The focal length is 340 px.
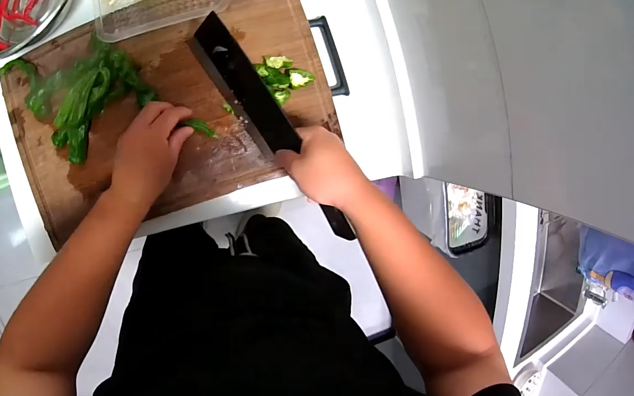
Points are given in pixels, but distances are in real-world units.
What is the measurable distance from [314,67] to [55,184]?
387mm

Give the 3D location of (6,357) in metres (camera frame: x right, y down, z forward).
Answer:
(-0.248, 0.129, 0.168)

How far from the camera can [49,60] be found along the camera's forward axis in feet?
1.058

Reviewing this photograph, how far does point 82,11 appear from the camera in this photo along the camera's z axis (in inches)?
13.64

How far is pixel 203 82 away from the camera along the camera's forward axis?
0.401 meters

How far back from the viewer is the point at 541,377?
2.544 feet

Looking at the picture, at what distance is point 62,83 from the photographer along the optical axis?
0.312m

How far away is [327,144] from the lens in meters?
0.348

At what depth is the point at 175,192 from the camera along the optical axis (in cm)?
41.6

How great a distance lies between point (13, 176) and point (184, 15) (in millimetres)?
346

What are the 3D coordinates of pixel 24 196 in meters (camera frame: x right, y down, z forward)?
(-0.412, -0.014, 0.355)

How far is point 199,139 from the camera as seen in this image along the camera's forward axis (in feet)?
1.358

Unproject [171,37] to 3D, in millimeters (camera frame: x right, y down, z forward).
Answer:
(-175, -214, 379)

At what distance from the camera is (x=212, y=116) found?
1.360ft
